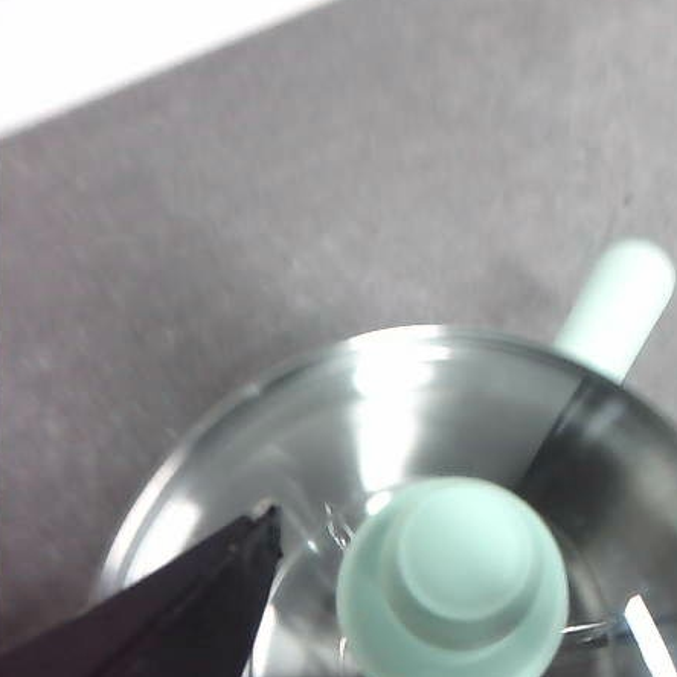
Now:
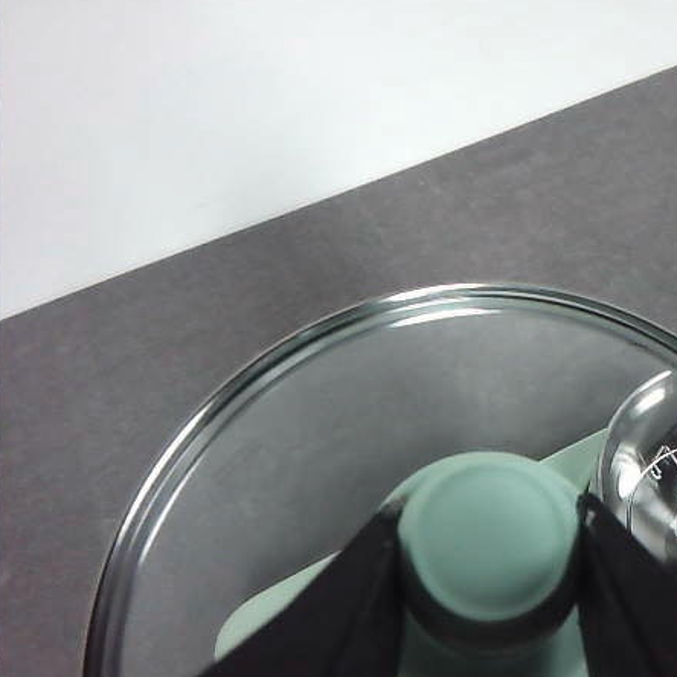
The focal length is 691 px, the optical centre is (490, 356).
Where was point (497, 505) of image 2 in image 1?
moved
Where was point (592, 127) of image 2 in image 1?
[260, 63]
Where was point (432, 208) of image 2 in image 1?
[17, 195]
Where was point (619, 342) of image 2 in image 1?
moved
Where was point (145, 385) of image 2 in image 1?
out of view
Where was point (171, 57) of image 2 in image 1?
out of view
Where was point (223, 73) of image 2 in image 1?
out of view
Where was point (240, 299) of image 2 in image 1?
out of view
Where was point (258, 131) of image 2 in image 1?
out of view
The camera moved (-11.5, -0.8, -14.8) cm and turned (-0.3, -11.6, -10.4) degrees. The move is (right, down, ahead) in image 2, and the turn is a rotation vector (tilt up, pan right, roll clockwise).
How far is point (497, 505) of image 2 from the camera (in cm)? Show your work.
Match in image 1: it moved, so can't triangulate
Depth ≈ 10.8 cm
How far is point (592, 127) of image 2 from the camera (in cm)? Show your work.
Match in image 1: (260, 63)
Lens distortion: small
With the camera's turn undone = (260, 63) rotated by (0.3, 11.6, 10.4) degrees = (460, 47)
Shift in x = 460 - 592 = -132 px
Pixels from centre = 460 - 490 = -30 px
Depth = (focal length * move right - pixels from centre * move ahead) / shift = (691 * (-11.5) - (-30) * (-14.8)) / (-132) = (-7946.5 - 444) / (-132) = -8390.5 / (-132) = 63.6 cm
